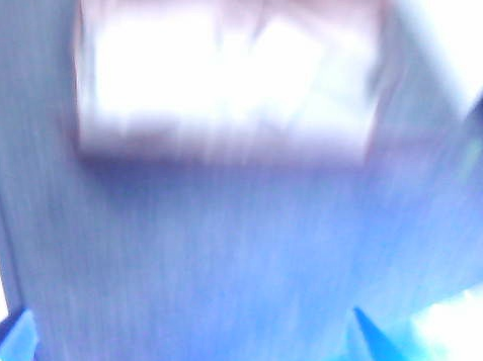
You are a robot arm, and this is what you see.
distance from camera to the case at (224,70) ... 252 millimeters
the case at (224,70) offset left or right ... Right by 3 millimeters
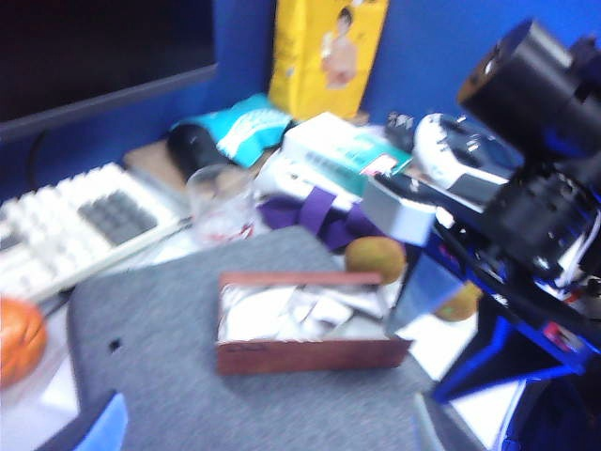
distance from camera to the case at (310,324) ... 401 millimeters
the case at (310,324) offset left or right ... Right by 9 millimeters
